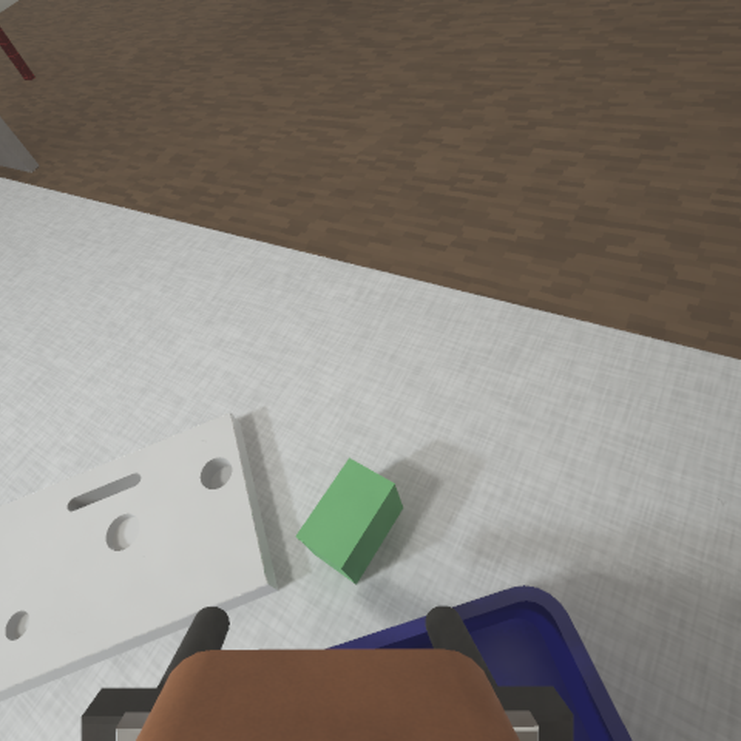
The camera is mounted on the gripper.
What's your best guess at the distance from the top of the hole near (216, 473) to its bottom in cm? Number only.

1.3

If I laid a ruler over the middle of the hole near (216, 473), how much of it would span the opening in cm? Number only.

1.8

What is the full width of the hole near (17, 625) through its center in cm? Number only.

1.3

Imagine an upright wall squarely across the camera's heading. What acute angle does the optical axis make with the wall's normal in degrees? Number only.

55

